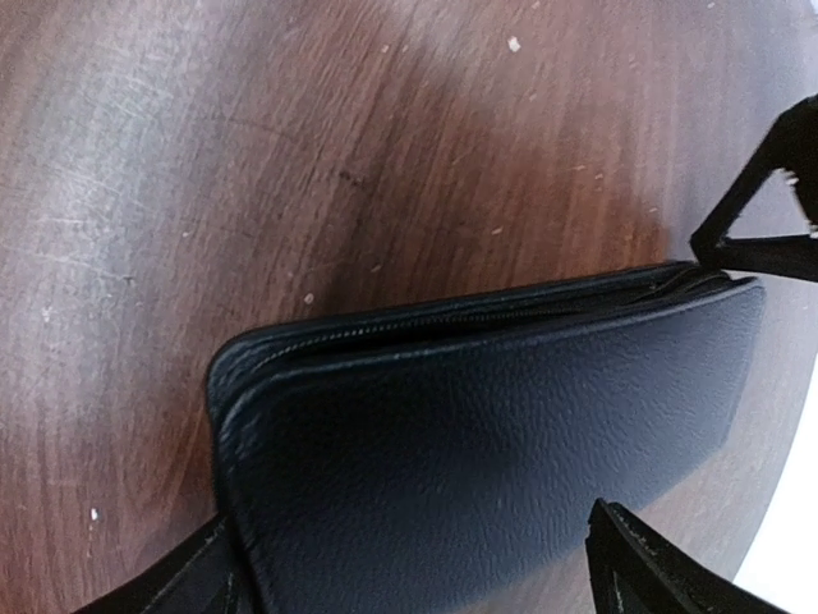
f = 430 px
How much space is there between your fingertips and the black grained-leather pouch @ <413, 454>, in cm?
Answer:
2.3
